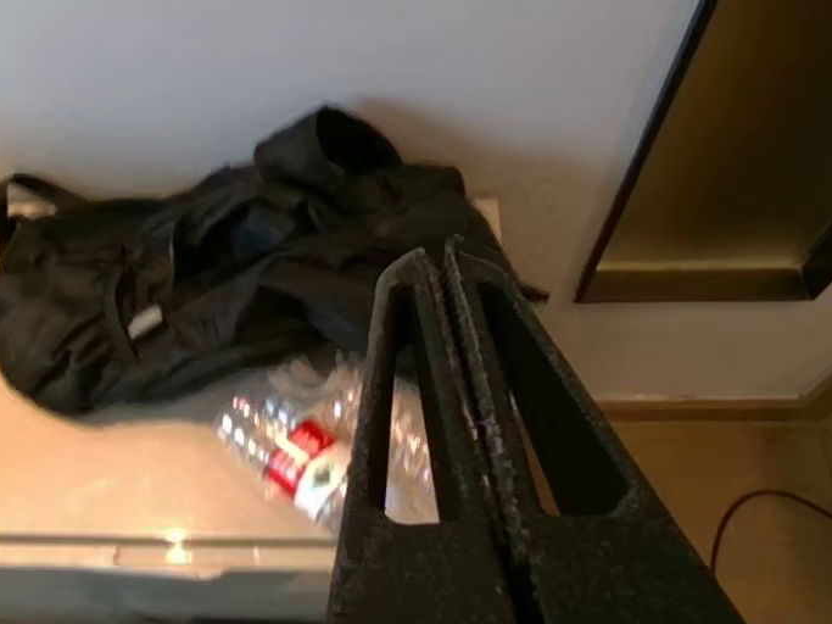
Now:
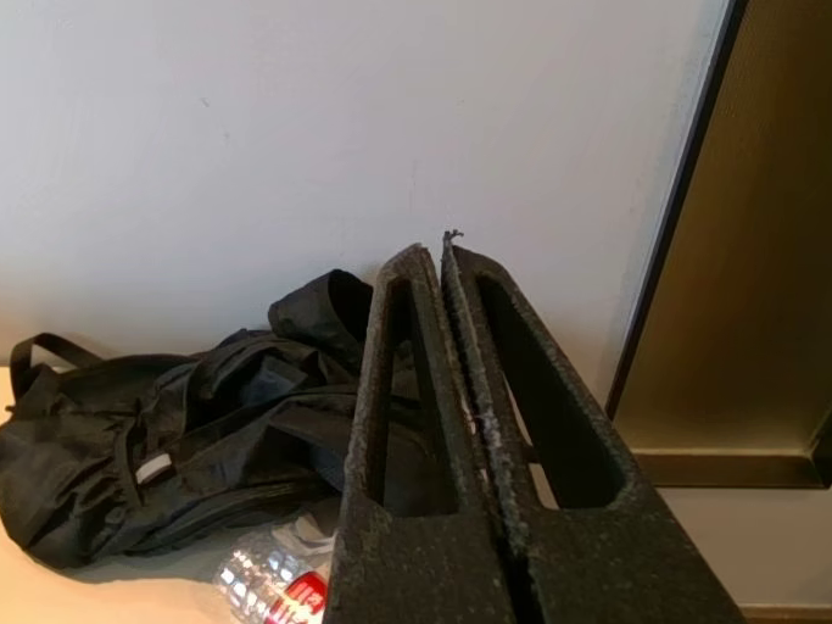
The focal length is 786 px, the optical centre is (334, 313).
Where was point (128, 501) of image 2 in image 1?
[122, 357]
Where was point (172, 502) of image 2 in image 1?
[167, 357]
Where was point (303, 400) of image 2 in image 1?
[294, 254]
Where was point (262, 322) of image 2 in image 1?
[247, 159]
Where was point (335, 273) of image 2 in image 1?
[324, 112]
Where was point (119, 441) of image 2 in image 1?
[108, 294]
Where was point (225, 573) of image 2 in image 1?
[225, 420]
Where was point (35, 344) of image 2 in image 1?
[11, 183]
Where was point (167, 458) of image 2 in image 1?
[158, 312]
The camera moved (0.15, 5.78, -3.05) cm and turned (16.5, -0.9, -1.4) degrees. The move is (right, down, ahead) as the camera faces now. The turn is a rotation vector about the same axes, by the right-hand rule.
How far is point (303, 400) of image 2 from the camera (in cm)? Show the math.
Same point in image 1: (294, 254)
Lens distortion: small
With the camera's turn undone = (294, 254) rotated by (-16.5, 0.9, 1.4) degrees = (304, 482)
Parallax in y = 482 - 400 = 82 px
Pixels from centre = 482 - 313 = 169 px
Depth = (focal length · move down - pixels from centre · move ahead) / parallax = (786 · 5.78 - 169 · (-3.05)) / 82 = (4543.08 - (-515.45)) / 82 = 5058.53 / 82 = 61.7 cm
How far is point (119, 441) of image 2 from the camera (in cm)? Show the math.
Same point in image 1: (108, 294)
Lens distortion: small
With the camera's turn undone = (108, 294) rotated by (-16.5, 0.9, 1.4) degrees = (112, 519)
Parallax in y = 519 - 441 = 78 px
Pixels from centre = 519 - 313 = 206 px
Depth = (focal length · move down - pixels from centre · move ahead) / parallax = (786 · 5.78 - 206 · (-3.05)) / 78 = (4543.08 - (-628.3)) / 78 = 5171.38 / 78 = 66.3 cm
